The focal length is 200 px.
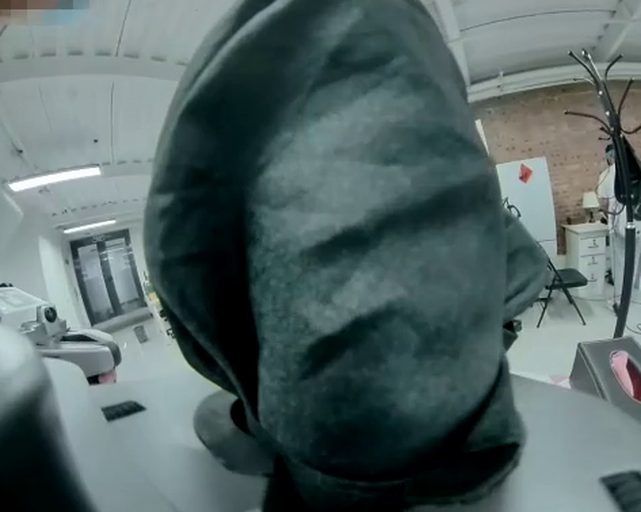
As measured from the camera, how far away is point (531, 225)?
137.3 cm

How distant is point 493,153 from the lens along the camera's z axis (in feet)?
6.062

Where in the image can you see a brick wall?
(557, 125)

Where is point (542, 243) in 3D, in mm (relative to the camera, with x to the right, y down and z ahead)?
(2207, -125, 1324)

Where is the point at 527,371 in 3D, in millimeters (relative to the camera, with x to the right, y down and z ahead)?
(1391, 841, 862)

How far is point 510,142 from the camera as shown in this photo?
1.665 meters

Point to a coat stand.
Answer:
(621, 164)

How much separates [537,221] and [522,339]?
1.189 m

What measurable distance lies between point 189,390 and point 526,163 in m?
4.002

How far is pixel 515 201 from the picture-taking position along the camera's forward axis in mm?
1434

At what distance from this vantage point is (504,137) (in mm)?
1691

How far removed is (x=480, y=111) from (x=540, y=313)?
8.456ft

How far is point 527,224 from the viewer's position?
139.7 cm

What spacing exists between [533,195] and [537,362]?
1.561m

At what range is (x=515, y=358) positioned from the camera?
40.19 inches

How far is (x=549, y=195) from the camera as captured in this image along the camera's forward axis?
1178mm
